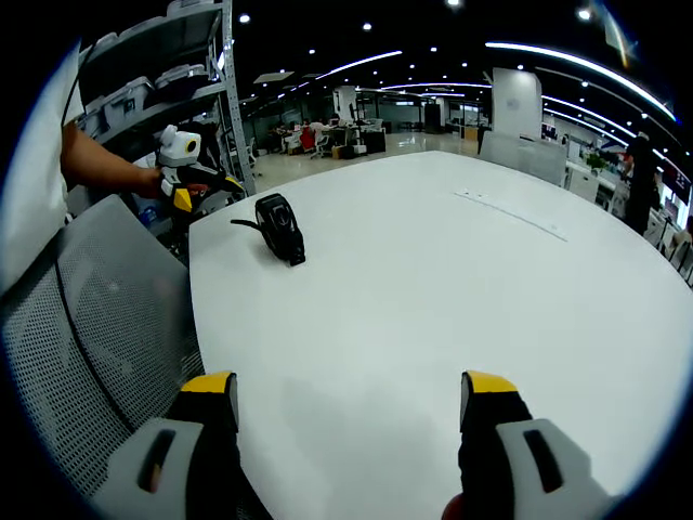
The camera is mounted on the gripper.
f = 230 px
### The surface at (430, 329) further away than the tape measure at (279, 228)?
No.

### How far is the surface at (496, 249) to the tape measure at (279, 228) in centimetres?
32.1 cm.

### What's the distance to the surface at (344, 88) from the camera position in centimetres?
490.9 cm.

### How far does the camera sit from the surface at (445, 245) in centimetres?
31.9 cm.

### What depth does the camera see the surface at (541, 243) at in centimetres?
30.2 cm.

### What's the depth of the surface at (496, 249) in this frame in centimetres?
30.0 cm.

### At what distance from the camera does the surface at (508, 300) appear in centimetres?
22.0 cm.

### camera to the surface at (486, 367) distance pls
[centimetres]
16.4 cm.

